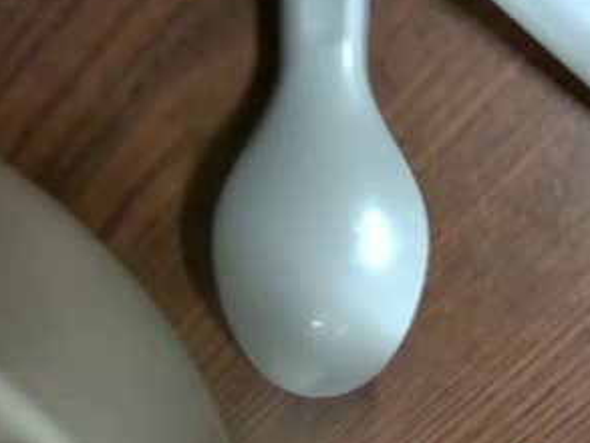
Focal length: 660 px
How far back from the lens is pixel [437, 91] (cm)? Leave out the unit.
10.2
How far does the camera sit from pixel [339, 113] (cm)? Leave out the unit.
9.6
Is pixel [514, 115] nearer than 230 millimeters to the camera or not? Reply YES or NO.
YES
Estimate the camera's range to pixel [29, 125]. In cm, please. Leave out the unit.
10.6
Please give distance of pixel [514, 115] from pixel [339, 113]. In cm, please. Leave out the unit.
2.9
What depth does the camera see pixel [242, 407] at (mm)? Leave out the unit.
121
